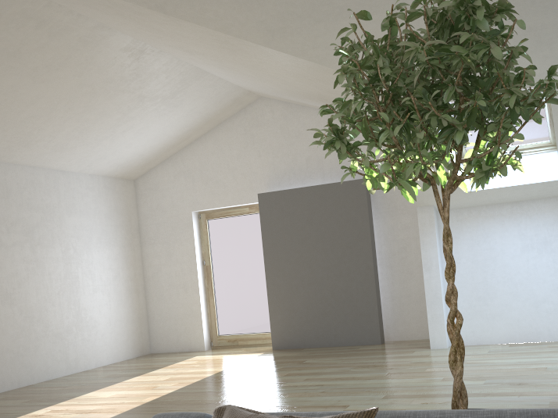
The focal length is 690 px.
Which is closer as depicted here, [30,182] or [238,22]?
[238,22]

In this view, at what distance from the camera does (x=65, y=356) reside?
921 cm

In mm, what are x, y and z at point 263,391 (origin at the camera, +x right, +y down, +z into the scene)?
(-144, 1712, 6398)

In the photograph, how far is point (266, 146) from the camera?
10294 mm

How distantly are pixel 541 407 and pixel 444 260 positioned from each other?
377cm

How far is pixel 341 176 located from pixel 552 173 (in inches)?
123

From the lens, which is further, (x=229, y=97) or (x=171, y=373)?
(x=229, y=97)

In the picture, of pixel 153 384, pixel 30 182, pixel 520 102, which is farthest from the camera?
pixel 30 182

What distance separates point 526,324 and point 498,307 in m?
0.36

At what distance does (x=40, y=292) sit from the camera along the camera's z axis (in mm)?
8970

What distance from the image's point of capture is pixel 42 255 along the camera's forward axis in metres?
9.10

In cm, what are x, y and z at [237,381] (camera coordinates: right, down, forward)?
(-44, 181, 718)

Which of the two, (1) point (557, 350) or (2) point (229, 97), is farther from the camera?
(2) point (229, 97)

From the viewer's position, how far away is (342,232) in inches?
371

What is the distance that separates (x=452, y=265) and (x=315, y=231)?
7300 mm

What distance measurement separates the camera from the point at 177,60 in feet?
27.3

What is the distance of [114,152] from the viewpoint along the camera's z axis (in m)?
9.91

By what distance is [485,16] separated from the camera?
6.70ft

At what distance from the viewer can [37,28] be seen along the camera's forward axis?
6647 millimetres

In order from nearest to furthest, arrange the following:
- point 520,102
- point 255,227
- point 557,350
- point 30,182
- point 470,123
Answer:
point 470,123 → point 520,102 → point 557,350 → point 30,182 → point 255,227

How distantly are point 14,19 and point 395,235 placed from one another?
5379 millimetres

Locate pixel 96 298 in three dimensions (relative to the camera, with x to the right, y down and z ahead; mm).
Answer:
(-2606, 1289, 9951)

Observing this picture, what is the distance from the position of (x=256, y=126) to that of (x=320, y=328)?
313 cm
